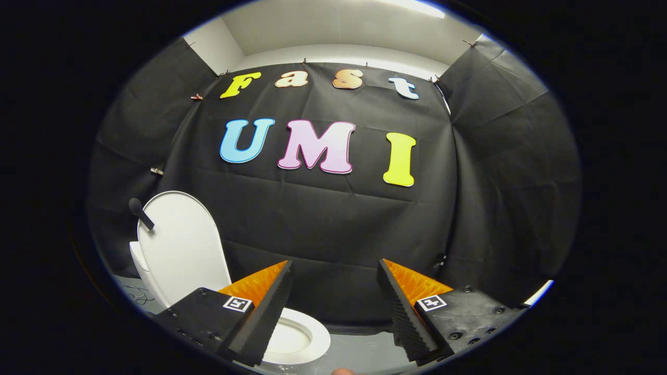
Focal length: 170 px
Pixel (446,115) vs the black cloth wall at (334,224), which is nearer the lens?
The black cloth wall at (334,224).
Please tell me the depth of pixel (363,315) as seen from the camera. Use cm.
Approximately 61.5 cm.
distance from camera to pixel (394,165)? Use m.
Approximately 0.904 m.
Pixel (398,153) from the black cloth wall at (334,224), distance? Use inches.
Approximately 23.2 in.
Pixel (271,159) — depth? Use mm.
Approximately 792 mm.
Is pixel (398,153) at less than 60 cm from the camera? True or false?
False.
